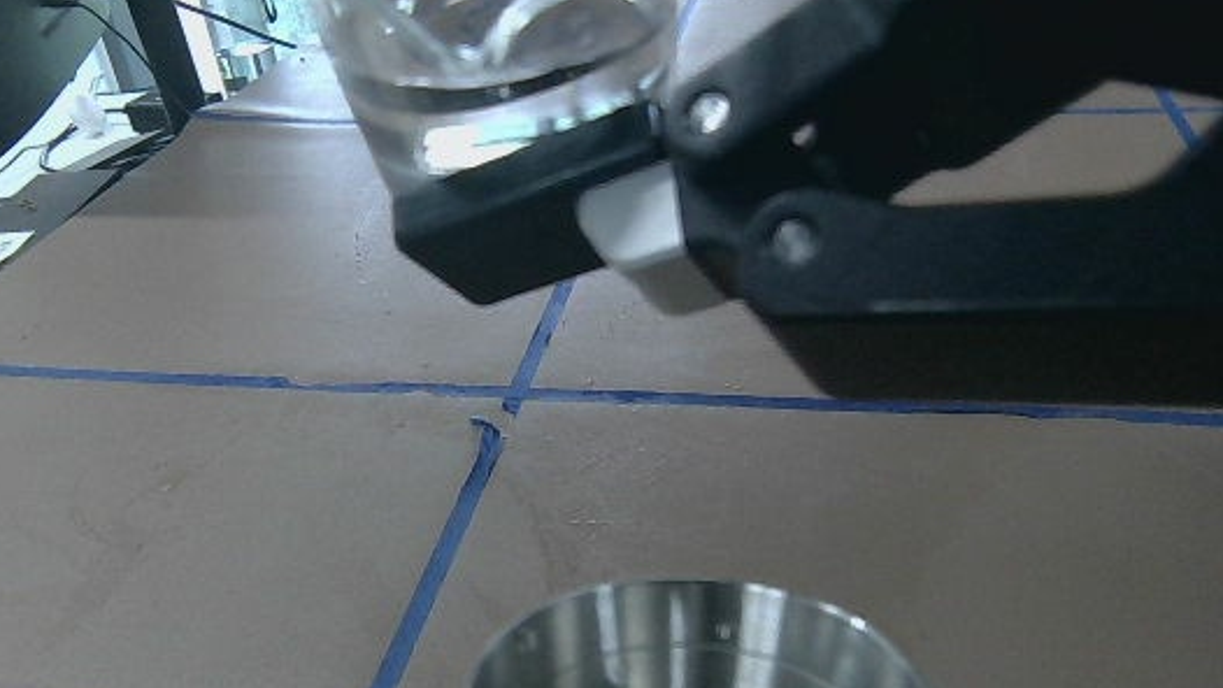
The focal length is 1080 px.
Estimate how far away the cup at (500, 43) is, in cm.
13.6
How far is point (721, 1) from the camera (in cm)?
112.2
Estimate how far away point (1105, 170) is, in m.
0.716
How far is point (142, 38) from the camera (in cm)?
100.0
